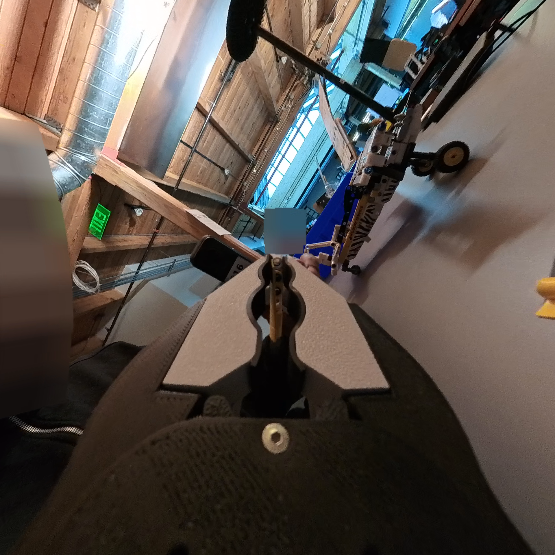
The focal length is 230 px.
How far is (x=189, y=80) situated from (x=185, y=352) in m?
2.923

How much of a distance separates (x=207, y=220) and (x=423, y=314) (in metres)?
2.304

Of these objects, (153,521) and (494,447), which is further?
(494,447)

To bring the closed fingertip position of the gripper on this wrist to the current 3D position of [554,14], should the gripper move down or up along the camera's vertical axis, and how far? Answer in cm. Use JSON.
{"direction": "up", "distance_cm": 29.3}

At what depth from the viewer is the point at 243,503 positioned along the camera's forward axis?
0.135ft

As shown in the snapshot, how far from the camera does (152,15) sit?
1.762m

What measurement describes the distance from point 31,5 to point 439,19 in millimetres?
5973

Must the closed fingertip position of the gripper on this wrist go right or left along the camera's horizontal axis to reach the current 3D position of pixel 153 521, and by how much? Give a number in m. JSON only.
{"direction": "left", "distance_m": 0.021}

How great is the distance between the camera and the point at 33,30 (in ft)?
5.917

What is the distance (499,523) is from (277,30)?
246.77 inches

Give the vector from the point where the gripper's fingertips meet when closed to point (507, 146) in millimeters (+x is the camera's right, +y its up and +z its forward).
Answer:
(189, 93, 39)

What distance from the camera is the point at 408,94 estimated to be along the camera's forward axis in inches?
100.06

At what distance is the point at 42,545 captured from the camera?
0.130 ft

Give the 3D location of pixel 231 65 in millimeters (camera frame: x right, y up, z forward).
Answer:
(-635, 2920, 3207)

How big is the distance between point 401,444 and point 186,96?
2.922m

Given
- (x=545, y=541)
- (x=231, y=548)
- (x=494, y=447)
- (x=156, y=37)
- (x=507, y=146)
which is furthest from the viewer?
(x=156, y=37)

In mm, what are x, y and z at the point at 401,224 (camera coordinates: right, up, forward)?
(170, 73, 317)

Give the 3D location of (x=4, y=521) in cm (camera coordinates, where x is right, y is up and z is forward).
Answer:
(-20.1, -18.0, 17.2)

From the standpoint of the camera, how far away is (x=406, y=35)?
180.25 inches

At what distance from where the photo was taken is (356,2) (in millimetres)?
4808

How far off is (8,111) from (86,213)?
87.5 cm

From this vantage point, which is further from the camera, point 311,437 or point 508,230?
point 508,230

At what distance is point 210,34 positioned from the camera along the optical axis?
2.092 meters

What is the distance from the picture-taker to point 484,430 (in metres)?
0.088

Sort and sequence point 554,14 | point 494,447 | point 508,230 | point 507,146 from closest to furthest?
point 494,447 < point 508,230 < point 507,146 < point 554,14

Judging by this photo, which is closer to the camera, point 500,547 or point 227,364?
point 500,547

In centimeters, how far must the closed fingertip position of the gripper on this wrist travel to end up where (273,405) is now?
24.3
